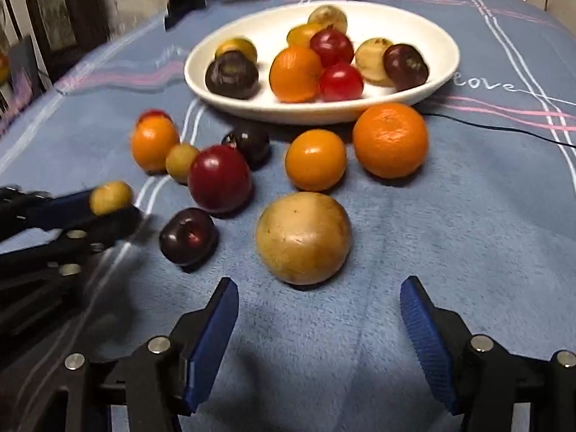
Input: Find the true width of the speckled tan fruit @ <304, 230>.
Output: 4.3 centimetres
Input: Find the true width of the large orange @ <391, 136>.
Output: 4.3 centimetres
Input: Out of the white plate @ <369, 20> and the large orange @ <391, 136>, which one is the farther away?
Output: the white plate
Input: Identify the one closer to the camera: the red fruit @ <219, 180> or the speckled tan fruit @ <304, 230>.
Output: the speckled tan fruit
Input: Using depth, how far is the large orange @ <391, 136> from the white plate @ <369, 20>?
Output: 24.4 centimetres
